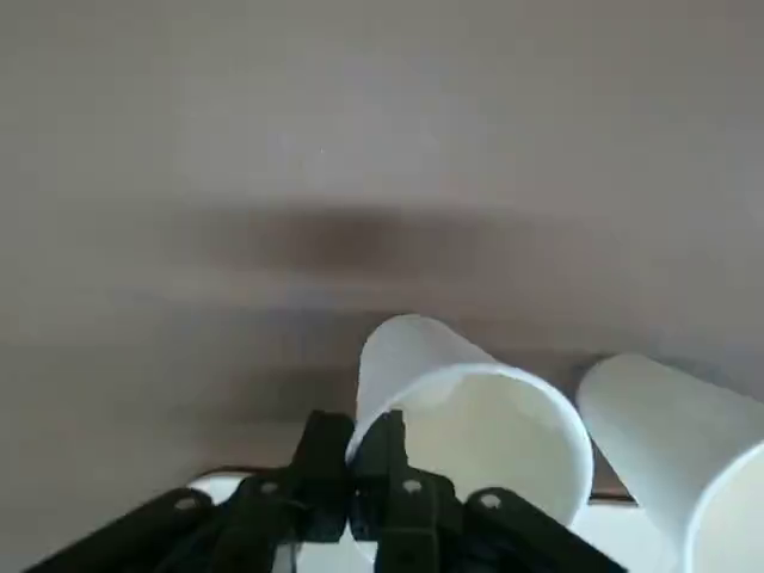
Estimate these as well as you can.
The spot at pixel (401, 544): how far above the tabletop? 160 mm
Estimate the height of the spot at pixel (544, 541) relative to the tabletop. 159 mm
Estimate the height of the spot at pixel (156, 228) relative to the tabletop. 0 mm
